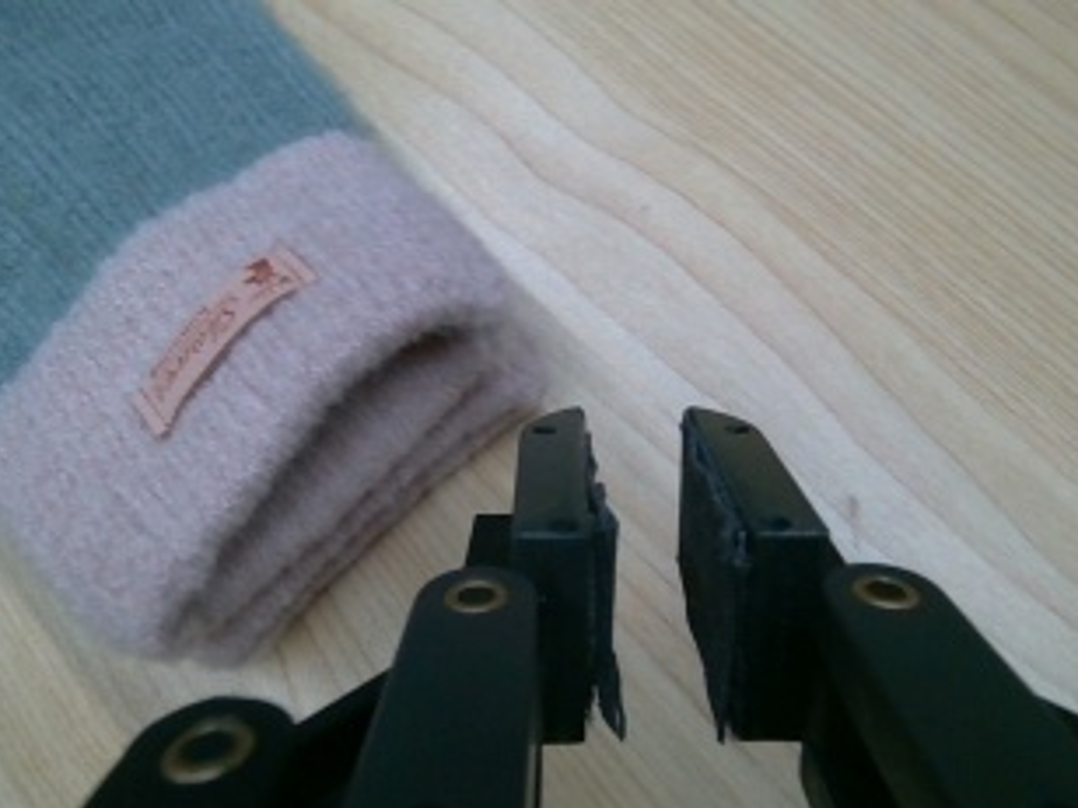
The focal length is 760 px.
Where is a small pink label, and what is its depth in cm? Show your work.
Location: (278, 271)
Opposite edges: (140, 415), (292, 256)
Apparent size = √((292 − 140)² + (415 − 256)²) = 220 px
Actual size ≈ 3.1 cm
Depth = focal length × actual size / apparent size = 760 × 3.1 / 220 = 10.7 cm
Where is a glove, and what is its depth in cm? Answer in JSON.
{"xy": [169, 313], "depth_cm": 11.0}
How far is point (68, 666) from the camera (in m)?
0.130
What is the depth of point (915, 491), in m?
0.148
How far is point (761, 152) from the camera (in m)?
0.174
